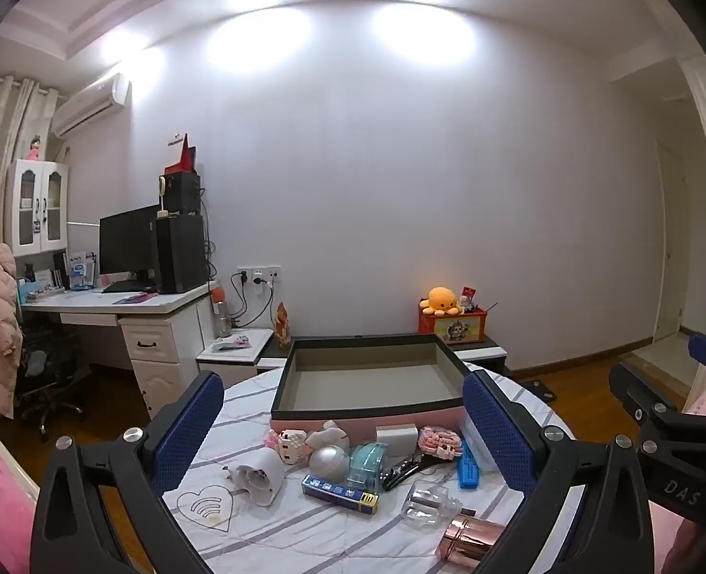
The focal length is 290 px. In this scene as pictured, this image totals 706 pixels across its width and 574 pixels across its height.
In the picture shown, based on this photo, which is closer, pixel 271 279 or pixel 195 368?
pixel 195 368

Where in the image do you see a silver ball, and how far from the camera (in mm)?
(329,462), 257 mm

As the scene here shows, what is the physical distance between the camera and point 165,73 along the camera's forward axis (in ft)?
3.994

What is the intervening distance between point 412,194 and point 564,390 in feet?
5.094

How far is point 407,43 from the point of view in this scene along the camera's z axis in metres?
1.257

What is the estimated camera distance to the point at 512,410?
0.075 meters

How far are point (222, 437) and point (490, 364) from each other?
4.049ft

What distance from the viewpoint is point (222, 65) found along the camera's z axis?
1.243m

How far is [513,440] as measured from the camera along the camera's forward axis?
0.218 ft

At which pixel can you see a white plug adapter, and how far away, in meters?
(258, 479), 0.229 meters

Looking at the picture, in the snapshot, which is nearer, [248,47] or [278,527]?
[278,527]

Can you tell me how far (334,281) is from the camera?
1.501m

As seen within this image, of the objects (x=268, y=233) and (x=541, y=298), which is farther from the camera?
(x=541, y=298)

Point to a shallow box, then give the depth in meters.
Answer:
(370, 389), 0.452 meters

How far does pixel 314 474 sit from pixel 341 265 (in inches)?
49.97

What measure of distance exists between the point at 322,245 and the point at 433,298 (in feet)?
2.014

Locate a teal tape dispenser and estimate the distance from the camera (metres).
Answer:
[367,462], 0.247 metres

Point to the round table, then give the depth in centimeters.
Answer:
(301,534), 18.6 centimeters

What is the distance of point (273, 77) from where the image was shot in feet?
4.203

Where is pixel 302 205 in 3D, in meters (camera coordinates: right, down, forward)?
(-0.258, -0.414, 1.425)

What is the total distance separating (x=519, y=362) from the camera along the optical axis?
1.640 metres

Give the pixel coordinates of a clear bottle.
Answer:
(429, 500)

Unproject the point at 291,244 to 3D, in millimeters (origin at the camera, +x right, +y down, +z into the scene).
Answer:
(-314, -219, 1459)
